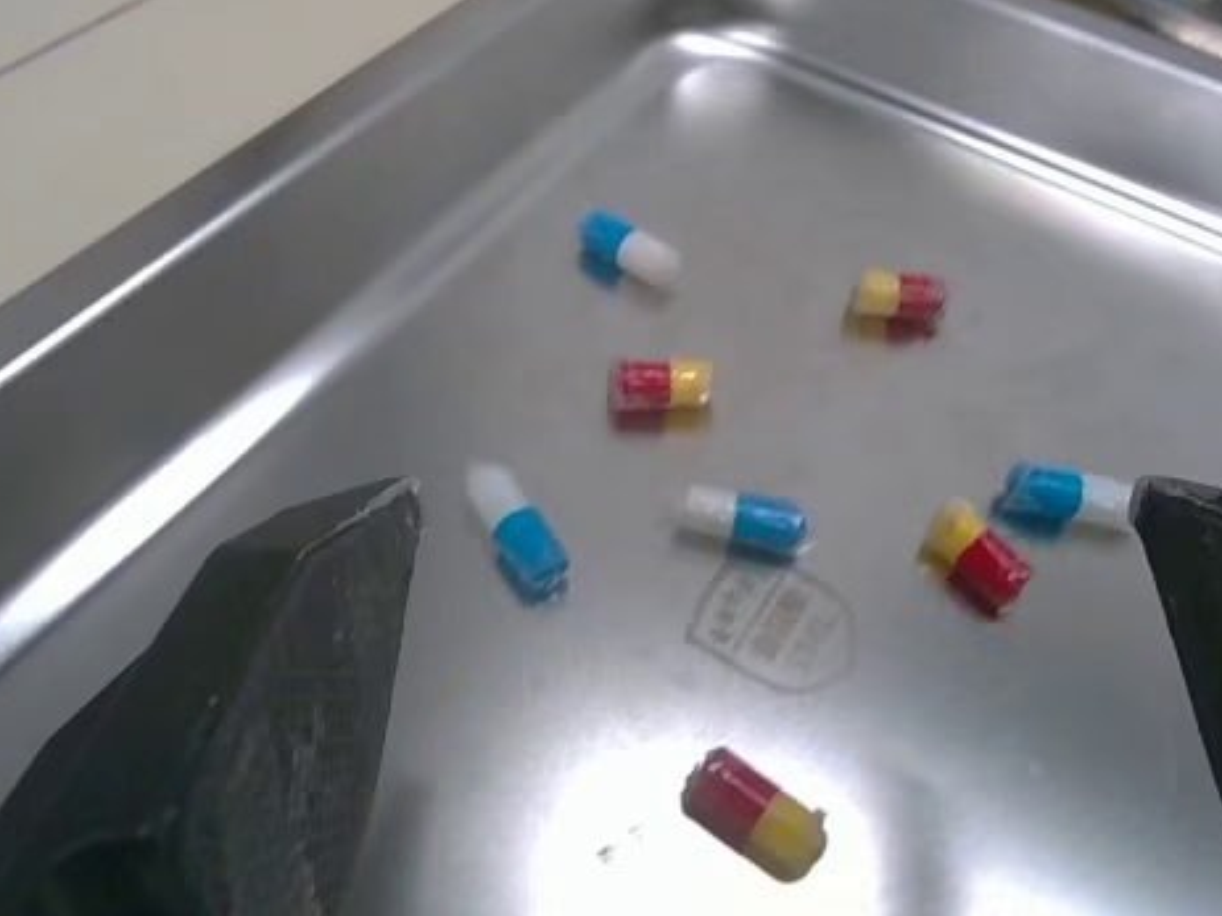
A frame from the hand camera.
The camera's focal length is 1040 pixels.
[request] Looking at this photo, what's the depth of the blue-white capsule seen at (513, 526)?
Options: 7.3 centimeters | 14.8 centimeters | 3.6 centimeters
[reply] 14.8 centimeters
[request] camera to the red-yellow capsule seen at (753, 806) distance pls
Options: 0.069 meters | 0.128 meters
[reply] 0.128 meters
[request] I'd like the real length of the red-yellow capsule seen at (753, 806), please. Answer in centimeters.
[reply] 1.8 centimeters
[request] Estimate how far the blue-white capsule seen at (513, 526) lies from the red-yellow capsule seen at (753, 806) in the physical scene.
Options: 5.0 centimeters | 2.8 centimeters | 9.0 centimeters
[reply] 5.0 centimeters
